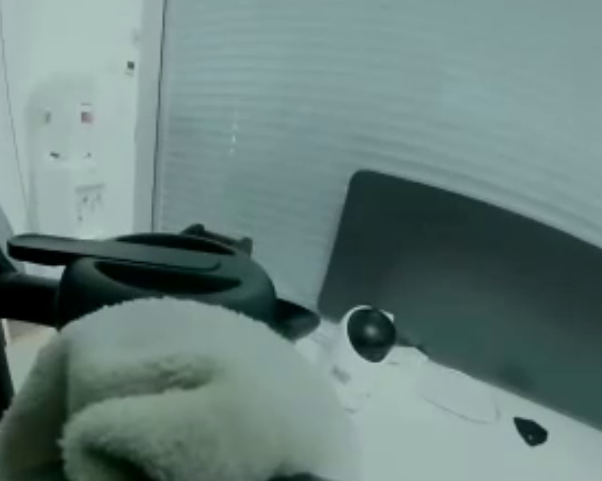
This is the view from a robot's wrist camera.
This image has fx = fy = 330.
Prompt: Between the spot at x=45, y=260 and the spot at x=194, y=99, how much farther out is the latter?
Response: approximately 48.2 cm

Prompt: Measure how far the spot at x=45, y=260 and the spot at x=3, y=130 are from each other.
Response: approximately 168.9 cm

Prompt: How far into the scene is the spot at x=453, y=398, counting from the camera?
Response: approximately 46.6 cm

